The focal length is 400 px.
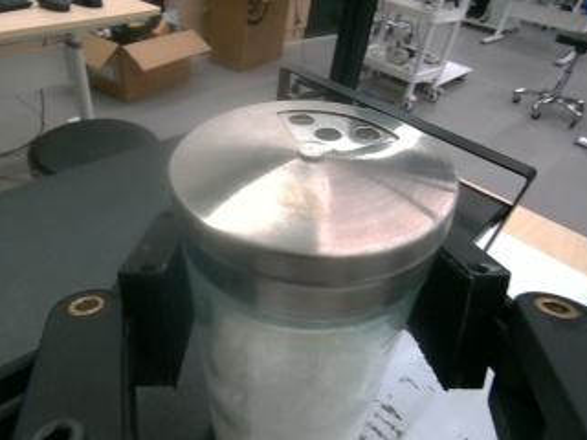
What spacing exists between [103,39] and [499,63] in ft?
11.059

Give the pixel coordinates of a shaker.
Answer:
[310, 266]

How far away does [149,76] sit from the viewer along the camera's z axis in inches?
84.35

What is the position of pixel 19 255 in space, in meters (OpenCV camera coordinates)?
(-0.133, 0.017, 0.181)

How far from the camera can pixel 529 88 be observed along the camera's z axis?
129.00 inches

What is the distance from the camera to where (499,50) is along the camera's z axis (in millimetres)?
4110

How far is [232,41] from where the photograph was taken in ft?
8.390

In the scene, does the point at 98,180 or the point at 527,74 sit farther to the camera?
the point at 527,74

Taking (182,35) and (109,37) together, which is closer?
(109,37)

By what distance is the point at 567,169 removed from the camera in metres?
2.330

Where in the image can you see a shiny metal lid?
[310, 189]

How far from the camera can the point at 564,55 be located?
425.3cm

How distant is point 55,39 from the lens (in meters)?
1.471

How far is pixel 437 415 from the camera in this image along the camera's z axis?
1.041 feet

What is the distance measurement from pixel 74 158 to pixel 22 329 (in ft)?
2.864

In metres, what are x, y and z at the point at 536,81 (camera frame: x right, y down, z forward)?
(1.992, -1.144, 3.470)

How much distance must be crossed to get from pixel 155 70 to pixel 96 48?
32.8cm

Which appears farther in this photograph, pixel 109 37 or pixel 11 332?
pixel 109 37

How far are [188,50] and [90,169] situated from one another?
218.7 centimetres
